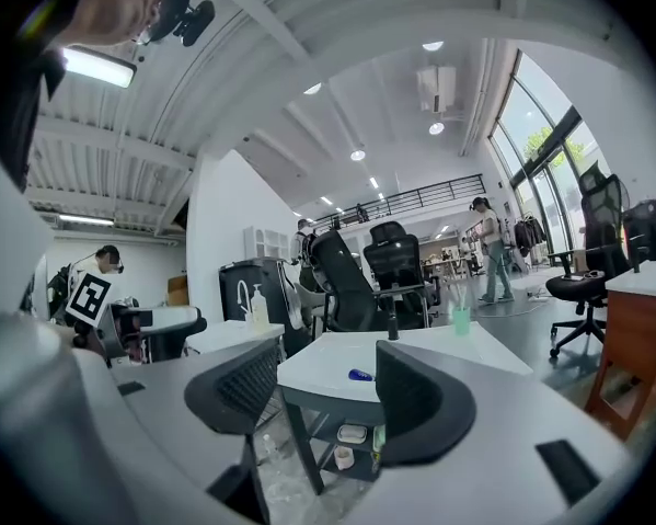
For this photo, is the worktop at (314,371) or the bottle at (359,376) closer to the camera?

the bottle

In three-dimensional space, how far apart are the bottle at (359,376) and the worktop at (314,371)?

0.15 m

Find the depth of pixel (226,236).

2.48 m

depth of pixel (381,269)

1.43 m

